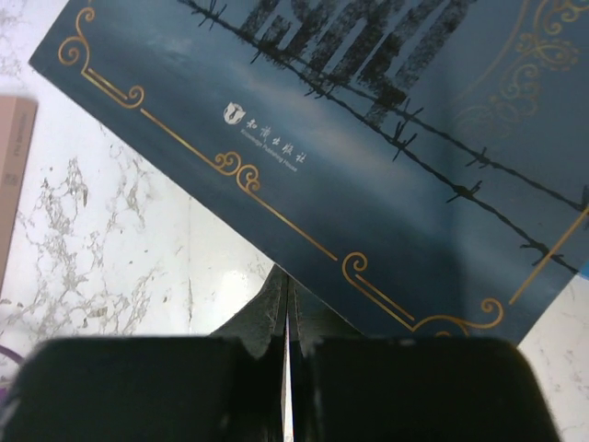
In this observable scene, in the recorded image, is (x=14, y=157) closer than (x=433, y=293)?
No

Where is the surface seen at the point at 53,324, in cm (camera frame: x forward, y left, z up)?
(42.1, 28.3, -12.1)

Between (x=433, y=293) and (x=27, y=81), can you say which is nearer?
(x=433, y=293)

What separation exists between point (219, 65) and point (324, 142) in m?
0.039

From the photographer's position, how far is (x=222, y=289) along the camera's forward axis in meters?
0.390

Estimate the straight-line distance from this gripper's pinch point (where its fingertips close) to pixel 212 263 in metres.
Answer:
0.261

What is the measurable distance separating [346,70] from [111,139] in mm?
400

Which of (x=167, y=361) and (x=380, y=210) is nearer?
(x=167, y=361)

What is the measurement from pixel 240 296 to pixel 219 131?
0.303 m

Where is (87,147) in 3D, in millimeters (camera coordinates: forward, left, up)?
(429, 247, 89)

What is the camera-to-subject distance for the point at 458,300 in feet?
0.308

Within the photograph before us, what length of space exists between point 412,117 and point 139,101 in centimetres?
8.0

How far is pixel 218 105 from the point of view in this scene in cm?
10.6

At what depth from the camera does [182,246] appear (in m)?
0.401

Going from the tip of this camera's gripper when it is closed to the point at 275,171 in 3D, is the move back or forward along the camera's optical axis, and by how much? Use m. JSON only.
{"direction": "back", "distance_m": 0.046}

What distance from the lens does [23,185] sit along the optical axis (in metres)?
0.441

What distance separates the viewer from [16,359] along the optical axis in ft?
1.376

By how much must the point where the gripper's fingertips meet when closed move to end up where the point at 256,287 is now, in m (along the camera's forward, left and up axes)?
(0.235, 0.037, -0.049)

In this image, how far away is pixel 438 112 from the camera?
0.099 m

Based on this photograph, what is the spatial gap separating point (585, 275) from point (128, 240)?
18.44 inches

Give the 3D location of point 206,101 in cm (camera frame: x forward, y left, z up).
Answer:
(10.6, 2.5, 3.5)

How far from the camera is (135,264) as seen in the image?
0.409 meters

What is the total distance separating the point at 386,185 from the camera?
9.9 cm

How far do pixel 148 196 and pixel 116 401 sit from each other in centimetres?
41.2

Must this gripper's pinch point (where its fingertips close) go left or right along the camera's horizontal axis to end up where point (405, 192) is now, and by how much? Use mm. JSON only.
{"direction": "right", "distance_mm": 33}

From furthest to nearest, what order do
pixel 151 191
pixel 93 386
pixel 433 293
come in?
pixel 151 191, pixel 433 293, pixel 93 386

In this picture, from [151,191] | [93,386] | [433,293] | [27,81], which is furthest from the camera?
[27,81]
